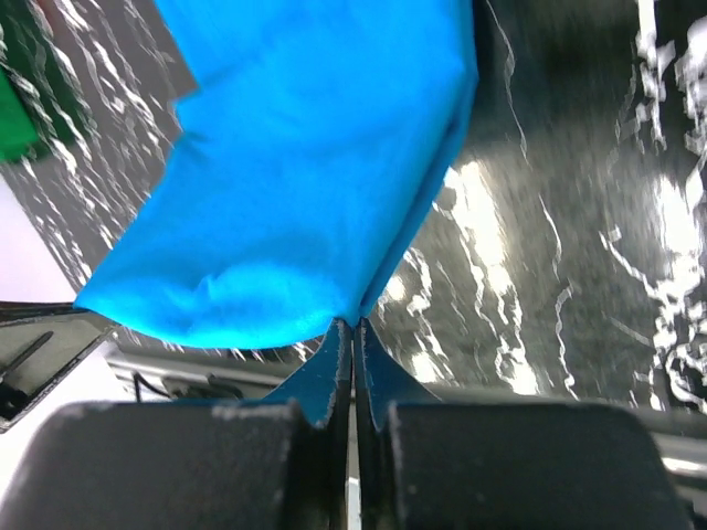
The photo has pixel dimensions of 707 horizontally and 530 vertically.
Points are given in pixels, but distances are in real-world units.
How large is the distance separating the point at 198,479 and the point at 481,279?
0.281m

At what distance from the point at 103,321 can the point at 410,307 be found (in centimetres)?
21.2

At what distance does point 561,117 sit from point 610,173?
1.52 inches

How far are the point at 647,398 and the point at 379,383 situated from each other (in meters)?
0.261

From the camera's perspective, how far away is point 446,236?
293mm

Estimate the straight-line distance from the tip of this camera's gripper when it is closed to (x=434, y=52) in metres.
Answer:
0.144

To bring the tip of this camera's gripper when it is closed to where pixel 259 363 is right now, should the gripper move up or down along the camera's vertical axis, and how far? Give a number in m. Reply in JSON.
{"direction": "down", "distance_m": 0.092}

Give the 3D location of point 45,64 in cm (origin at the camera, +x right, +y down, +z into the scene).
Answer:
(-33.1, -21.7, 45.3)

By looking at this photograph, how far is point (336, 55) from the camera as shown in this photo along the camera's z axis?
0.241 meters

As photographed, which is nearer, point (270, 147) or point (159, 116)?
point (270, 147)

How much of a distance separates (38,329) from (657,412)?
37.6 centimetres

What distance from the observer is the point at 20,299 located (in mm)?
708

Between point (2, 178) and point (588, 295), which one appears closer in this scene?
point (588, 295)

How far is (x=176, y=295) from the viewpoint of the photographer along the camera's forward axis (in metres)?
0.219

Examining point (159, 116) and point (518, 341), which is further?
point (159, 116)

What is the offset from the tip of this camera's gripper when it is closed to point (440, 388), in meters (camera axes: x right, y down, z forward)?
(0.072, 0.081, 0.218)

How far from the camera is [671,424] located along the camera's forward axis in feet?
0.889

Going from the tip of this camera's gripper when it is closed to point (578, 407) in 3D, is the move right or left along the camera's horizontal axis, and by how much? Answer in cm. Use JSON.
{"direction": "right", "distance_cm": 1.9}

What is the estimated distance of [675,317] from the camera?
0.239 metres

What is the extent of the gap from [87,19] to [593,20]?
0.411 meters

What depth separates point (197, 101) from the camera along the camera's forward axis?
31.3cm

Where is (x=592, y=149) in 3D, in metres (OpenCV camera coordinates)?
(0.121, -0.062, 0.222)

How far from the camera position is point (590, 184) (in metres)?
0.230

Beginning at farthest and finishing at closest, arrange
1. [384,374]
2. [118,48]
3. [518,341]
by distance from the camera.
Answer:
1. [118,48]
2. [518,341]
3. [384,374]

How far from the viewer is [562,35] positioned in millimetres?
206

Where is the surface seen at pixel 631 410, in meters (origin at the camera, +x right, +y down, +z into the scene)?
(0.179, 0.092, 0.281)

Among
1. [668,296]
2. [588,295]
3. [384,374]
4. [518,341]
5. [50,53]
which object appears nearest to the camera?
[384,374]
